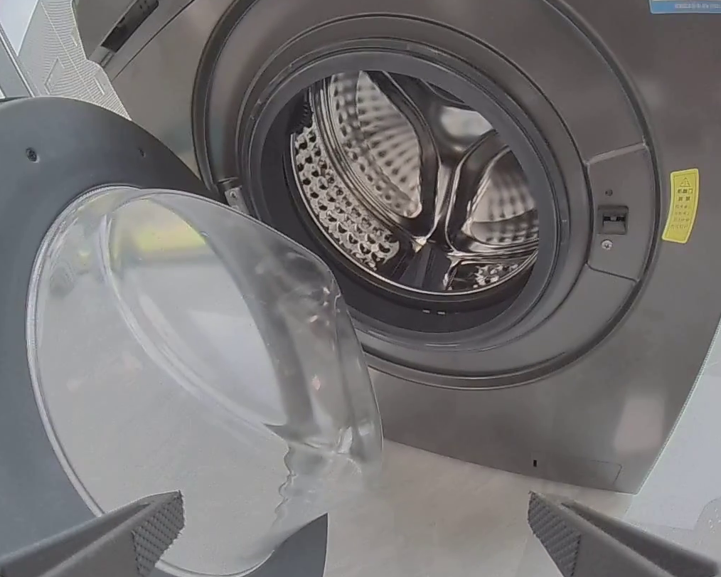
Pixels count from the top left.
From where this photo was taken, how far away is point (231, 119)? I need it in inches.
Point (231, 119) sits about 13.0 inches away.

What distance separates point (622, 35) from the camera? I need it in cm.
15.7 centimeters.

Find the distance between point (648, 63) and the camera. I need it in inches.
6.2 inches.

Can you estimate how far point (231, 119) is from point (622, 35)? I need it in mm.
321 millimeters or so.

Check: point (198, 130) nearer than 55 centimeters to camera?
Yes

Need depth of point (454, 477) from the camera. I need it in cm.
57.4 centimeters.

